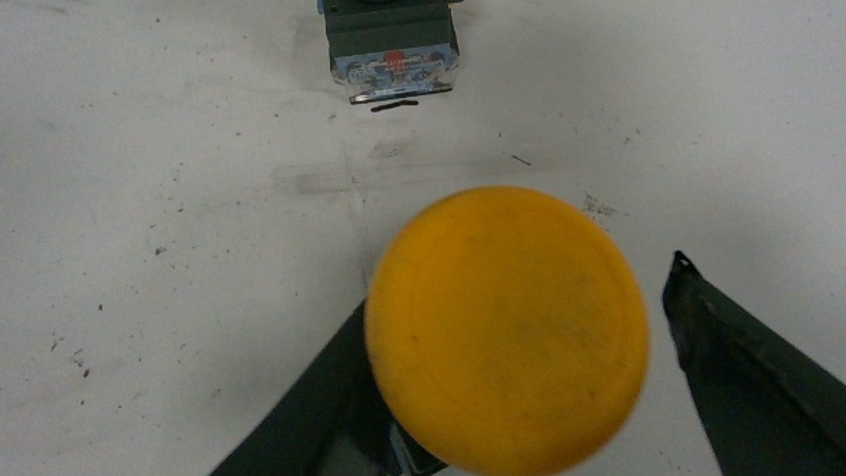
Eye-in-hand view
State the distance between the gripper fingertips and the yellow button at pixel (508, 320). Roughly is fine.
0.03 m
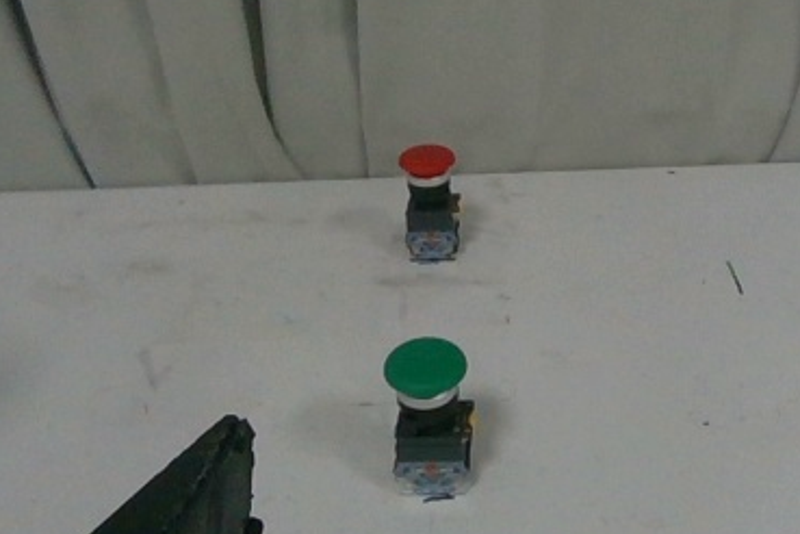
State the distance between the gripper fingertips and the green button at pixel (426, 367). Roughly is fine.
0.30 m
